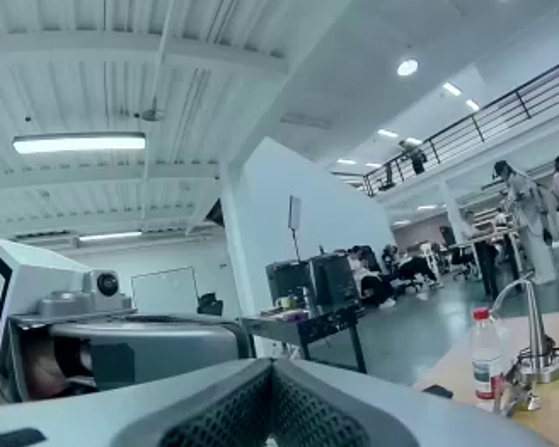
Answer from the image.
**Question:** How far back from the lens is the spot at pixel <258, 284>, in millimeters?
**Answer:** 3097 millimeters

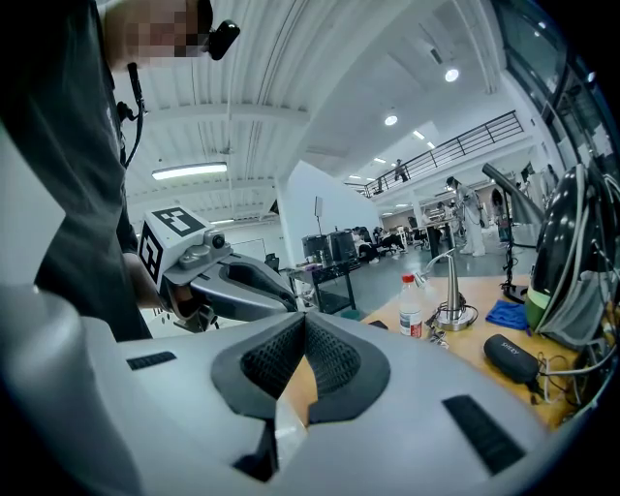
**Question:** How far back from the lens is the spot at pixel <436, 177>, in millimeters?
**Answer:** 3467 millimeters

